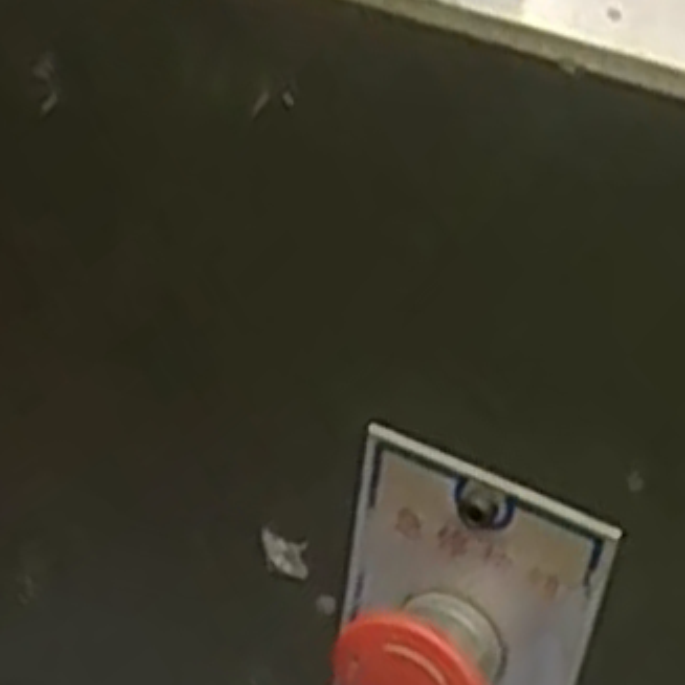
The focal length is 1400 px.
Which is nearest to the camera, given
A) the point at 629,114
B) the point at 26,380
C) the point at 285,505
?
the point at 629,114

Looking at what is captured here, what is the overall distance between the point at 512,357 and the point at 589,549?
45 millimetres

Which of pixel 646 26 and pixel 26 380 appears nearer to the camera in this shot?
pixel 646 26

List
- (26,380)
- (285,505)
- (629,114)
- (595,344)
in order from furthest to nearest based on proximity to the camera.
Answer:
(26,380) → (285,505) → (595,344) → (629,114)

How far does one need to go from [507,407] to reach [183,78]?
9.5cm

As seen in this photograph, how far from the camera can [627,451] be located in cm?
28.3

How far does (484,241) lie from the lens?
0.283m

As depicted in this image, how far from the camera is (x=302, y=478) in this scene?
33.6cm

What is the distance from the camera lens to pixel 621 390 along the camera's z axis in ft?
0.915

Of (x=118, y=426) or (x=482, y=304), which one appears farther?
(x=118, y=426)

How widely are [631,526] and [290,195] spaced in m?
0.100

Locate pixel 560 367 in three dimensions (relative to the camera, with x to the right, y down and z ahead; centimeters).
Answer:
(4.4, 0.5, 28.5)

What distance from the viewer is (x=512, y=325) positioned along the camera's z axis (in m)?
0.287

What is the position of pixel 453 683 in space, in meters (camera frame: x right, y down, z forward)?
(0.024, 0.075, 0.304)

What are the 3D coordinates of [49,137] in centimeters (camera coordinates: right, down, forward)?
(-6.7, -4.6, 32.1)

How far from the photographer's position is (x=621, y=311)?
10.67 inches

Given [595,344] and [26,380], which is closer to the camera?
[595,344]

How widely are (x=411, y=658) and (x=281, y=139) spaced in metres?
0.116

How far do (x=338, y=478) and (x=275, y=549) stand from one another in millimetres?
34

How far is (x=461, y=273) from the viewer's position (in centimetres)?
28.9

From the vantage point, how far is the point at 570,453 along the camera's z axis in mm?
289

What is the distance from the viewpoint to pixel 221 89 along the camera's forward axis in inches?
11.43

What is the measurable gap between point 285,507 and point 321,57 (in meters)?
0.117
